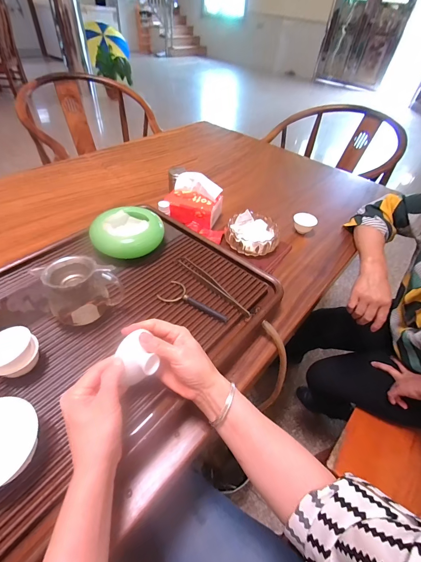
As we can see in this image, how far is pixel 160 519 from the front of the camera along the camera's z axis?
518 mm

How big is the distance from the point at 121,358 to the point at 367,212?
2.278ft

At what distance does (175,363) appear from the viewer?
0.35 meters

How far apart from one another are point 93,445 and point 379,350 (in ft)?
2.56

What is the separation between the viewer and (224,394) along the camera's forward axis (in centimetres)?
35.7

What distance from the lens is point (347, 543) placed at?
28.0 cm

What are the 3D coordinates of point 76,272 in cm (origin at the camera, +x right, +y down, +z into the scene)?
(-19.8, -1.3, 41.3)

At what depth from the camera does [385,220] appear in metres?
0.69

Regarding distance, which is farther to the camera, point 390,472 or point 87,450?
point 390,472

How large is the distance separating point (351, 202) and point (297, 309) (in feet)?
1.65

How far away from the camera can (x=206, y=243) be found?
0.62 meters

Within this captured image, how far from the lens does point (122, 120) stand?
1573 mm

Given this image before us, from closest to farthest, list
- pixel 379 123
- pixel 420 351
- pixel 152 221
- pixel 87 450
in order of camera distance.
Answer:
pixel 87 450
pixel 152 221
pixel 420 351
pixel 379 123

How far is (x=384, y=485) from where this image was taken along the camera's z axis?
64.8cm

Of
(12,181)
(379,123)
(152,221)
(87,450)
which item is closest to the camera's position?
(87,450)

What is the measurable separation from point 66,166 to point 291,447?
3.203 feet

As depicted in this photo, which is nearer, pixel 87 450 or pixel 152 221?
pixel 87 450

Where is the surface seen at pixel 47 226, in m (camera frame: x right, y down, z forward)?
(-0.401, -0.135, 0.686)

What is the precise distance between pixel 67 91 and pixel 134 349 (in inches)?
62.88

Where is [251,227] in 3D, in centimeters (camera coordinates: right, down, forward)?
(10.4, -13.6, 70.3)

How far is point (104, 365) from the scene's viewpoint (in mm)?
326

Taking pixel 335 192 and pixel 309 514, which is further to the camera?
pixel 335 192

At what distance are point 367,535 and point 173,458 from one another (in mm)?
226
